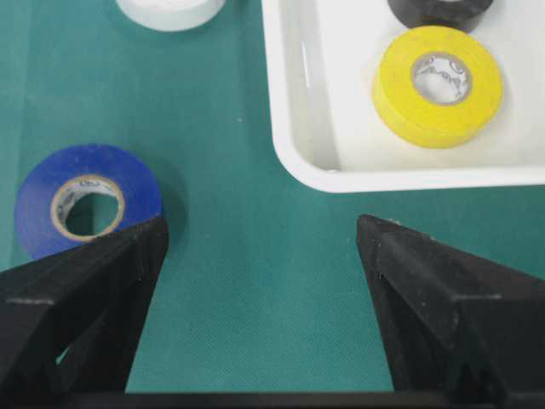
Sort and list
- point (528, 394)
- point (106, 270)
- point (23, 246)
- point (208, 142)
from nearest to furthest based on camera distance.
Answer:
point (528, 394), point (106, 270), point (23, 246), point (208, 142)

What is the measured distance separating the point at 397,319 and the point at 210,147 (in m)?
0.216

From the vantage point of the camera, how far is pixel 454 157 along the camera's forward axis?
1.089 ft

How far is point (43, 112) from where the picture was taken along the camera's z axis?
32.4 centimetres

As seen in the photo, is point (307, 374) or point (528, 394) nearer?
point (528, 394)

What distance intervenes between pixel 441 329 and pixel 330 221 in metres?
0.218

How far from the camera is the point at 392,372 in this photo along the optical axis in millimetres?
125

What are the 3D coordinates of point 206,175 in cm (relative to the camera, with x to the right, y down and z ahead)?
(-3.6, -2.1, 31.6)

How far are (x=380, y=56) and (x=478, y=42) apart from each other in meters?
0.059

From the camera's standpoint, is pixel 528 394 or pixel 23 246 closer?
pixel 528 394

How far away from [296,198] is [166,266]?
82 mm

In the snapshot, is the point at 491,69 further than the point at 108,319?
Yes

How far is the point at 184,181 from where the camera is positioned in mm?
314

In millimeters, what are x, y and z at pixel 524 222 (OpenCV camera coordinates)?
(149, 6, 320)

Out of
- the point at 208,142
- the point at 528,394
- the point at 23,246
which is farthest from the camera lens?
the point at 208,142

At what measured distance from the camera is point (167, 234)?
0.156 metres

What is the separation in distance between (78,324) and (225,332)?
0.627 feet

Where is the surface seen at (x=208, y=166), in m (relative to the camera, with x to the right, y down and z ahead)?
(-0.035, -0.026, 0.319)

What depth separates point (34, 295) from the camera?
93mm

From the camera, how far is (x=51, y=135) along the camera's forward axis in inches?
12.57

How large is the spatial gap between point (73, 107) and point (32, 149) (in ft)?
0.113

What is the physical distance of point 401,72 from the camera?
327 millimetres

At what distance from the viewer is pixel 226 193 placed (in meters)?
0.313
